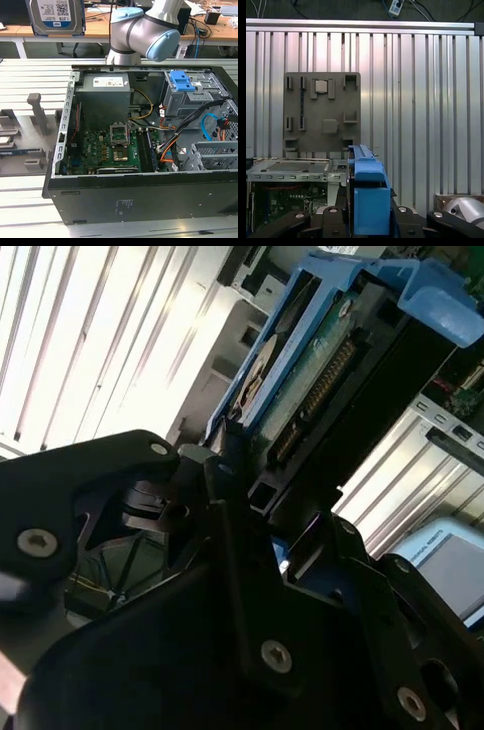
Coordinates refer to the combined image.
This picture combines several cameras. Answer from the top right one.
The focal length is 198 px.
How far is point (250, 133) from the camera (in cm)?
53.7
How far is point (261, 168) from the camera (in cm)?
40.1
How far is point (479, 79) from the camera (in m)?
0.563
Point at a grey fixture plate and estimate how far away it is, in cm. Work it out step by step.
Location: (322, 114)
Endpoints: (283, 115), (360, 115)
Size in pixels = 360 - 283 = 77 px
Actual size ≈ 20.9 cm
Distance from the camera = focal length · actual size / size in pixels = 198 · 20.9 / 77 = 53.7 cm
